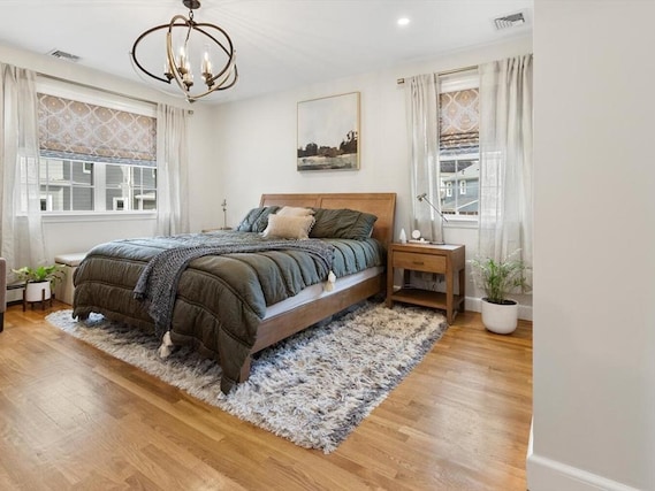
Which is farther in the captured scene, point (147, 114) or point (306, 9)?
point (147, 114)

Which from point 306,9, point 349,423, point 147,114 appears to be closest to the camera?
point 349,423

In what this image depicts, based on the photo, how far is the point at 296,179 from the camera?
468 cm

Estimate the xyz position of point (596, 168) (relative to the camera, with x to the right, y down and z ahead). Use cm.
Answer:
(86, -25, 112)

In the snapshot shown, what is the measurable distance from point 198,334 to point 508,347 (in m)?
2.20

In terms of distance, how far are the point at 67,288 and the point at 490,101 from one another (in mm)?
4632

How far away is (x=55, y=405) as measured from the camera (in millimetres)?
1837

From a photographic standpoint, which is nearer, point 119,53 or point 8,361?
point 8,361

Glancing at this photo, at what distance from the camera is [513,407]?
1810 mm

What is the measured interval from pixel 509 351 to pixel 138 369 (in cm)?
254

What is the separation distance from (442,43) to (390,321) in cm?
264

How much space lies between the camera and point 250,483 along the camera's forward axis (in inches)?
51.9

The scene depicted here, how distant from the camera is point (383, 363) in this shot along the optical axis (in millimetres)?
2291

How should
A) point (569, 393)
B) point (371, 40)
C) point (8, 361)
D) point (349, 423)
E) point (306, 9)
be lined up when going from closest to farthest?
point (569, 393) < point (349, 423) < point (8, 361) < point (306, 9) < point (371, 40)

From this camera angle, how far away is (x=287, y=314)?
2329mm

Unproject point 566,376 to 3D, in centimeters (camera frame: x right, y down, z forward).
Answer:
(83, 45, 121)

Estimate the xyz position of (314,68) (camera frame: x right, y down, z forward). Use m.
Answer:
(-0.14, -1.99, 3.95)

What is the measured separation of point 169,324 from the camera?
2.24 metres

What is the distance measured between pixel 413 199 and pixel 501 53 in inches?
61.4

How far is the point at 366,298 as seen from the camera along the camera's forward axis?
353 cm

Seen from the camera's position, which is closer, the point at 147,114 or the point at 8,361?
the point at 8,361

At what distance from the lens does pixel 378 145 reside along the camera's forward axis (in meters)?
4.00

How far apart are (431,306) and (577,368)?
209 centimetres
